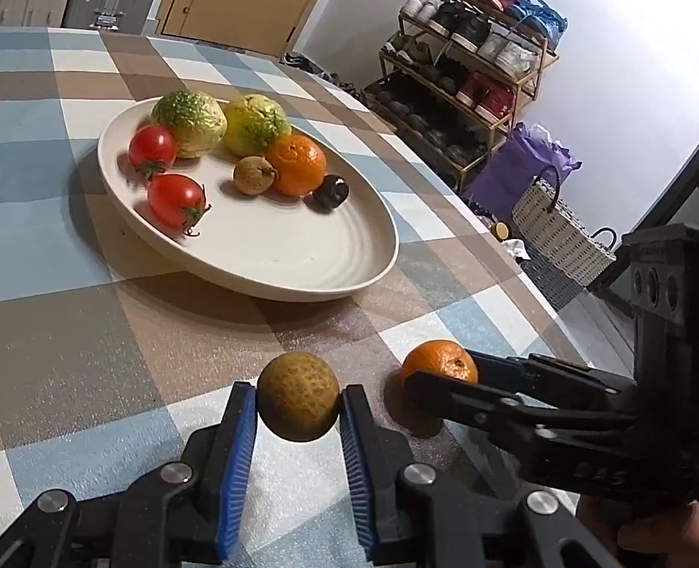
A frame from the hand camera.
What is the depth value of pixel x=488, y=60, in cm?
~137.9 cm
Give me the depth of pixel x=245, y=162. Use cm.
~24.6 cm
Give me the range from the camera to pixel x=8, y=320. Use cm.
~12.2 cm
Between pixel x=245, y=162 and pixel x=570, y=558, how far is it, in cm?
~25.4 cm
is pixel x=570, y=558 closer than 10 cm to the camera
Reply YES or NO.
YES
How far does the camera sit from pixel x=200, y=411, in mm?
~148 mm
